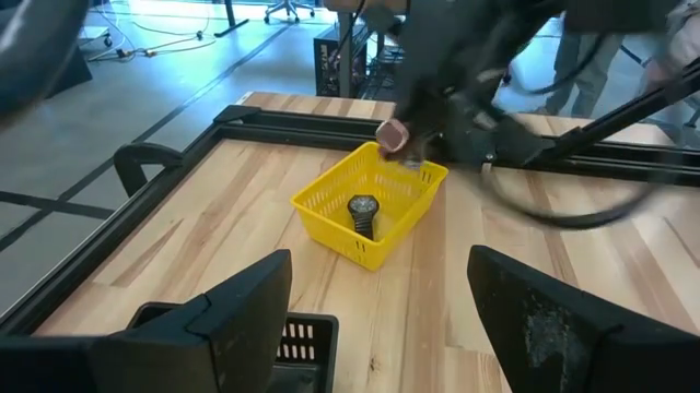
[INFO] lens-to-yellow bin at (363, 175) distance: 45.9 cm
